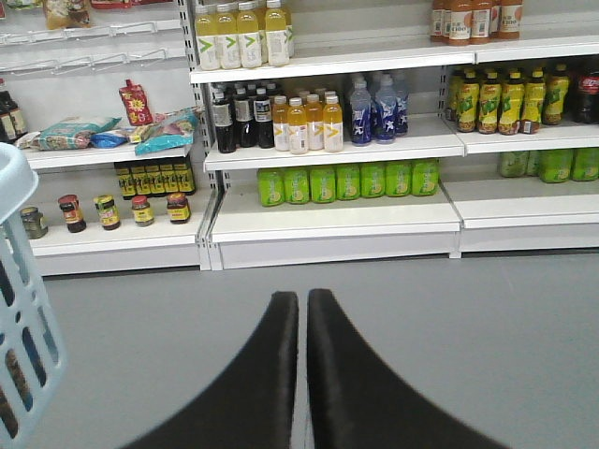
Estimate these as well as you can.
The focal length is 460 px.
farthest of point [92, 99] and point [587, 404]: point [92, 99]
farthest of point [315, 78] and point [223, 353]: point [315, 78]
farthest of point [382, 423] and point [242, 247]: point [242, 247]
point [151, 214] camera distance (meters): 1.77
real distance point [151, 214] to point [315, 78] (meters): 0.80
